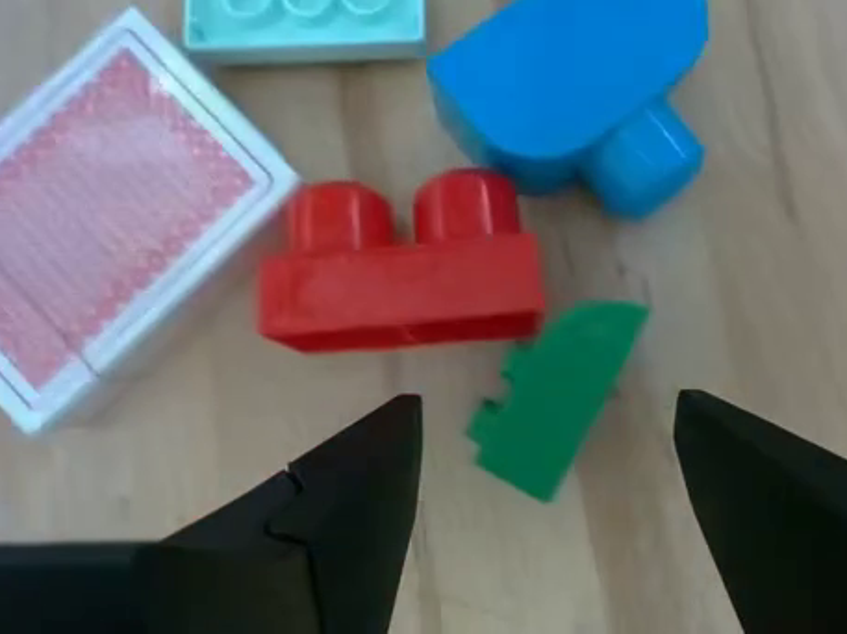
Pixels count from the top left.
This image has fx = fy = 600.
**In the camera's picture, would you move the gripper up or down to point at the pale teal block at (304, 10)?**
up

**From the tips of the fingers, how far forward along the approach axis is the card pack at (80, 210)? Roughly is fine.**
50mm

**By how much should the gripper move forward to bring its tips level with the pale teal block at (304, 10)? Roughly is fine.**
80mm

**is the card pack at (80, 210) more right than the gripper fingers**
nope

**Left or right of the gripper: the pale teal block at (304, 10)?**
left

